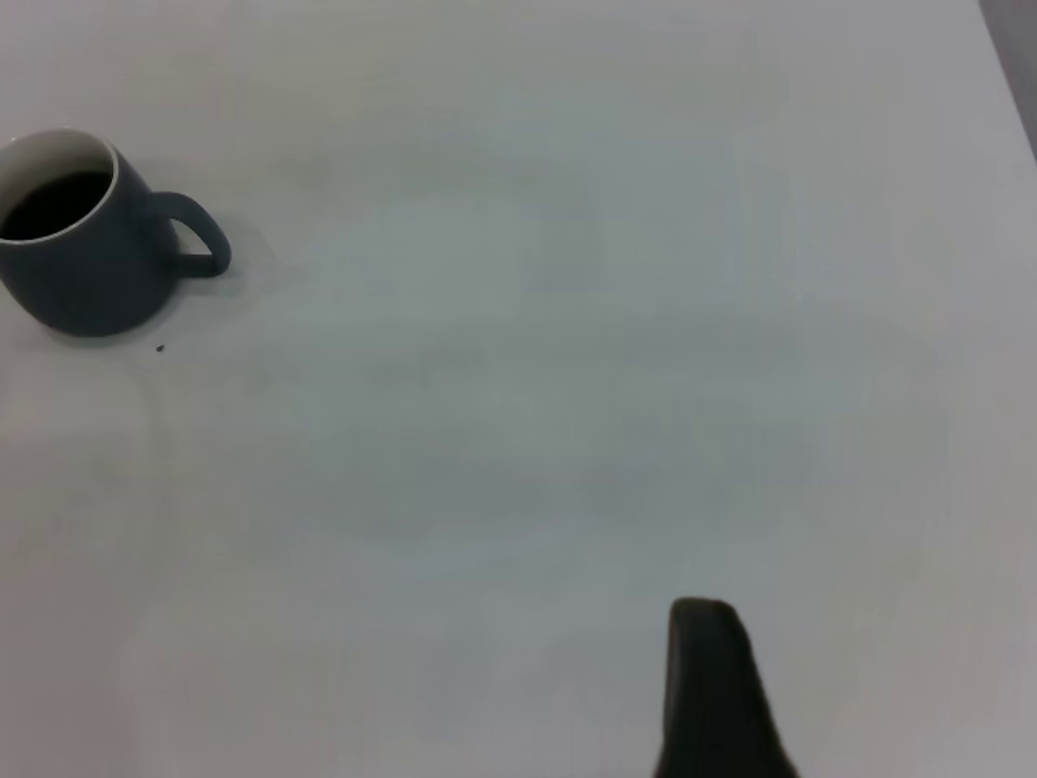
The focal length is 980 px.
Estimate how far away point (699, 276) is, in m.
0.554
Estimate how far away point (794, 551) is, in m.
0.478
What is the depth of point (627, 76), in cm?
62.5
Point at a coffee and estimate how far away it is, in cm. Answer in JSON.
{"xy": [62, 201], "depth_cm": 54.1}
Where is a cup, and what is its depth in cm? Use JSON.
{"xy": [91, 260], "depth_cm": 48.8}
